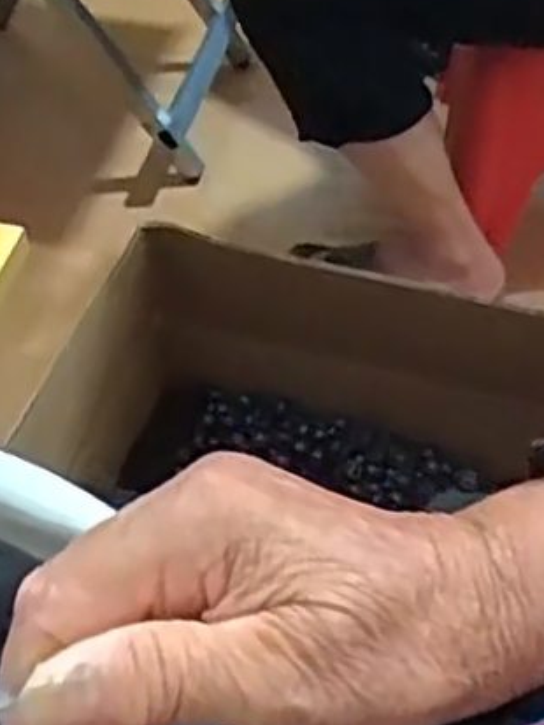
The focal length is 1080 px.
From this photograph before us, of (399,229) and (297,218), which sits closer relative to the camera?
(399,229)

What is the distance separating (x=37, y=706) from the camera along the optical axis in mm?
238

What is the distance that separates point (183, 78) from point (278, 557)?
45.72 inches

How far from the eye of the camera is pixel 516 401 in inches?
33.32

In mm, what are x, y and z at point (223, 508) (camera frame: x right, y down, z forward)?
(-11, 34, 262)

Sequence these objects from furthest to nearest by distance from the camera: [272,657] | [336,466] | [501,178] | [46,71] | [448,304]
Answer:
[46,71]
[501,178]
[336,466]
[448,304]
[272,657]

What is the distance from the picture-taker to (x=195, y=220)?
123.0 centimetres

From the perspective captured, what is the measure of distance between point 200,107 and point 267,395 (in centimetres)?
51.3

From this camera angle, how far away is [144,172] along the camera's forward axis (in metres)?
1.215

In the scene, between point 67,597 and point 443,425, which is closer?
point 67,597

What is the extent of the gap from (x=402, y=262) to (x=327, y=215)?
5.66 inches

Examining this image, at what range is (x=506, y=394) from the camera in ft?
2.770

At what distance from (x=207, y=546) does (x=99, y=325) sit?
1.923 feet

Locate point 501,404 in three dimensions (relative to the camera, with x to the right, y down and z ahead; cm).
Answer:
(18.2, 3.3, 85.8)

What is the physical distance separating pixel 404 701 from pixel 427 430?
2.202 feet

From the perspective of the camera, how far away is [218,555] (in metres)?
0.259

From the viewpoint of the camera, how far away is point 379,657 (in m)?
0.256

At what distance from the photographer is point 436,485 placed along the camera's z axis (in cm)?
97.1

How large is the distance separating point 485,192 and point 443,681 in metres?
0.928

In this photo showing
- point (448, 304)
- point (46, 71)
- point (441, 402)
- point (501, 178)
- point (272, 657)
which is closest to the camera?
point (272, 657)

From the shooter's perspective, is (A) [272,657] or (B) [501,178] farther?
(B) [501,178]

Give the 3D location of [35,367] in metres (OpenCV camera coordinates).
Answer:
(-0.245, 0.004, 1.148)

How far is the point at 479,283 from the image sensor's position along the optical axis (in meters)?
1.043
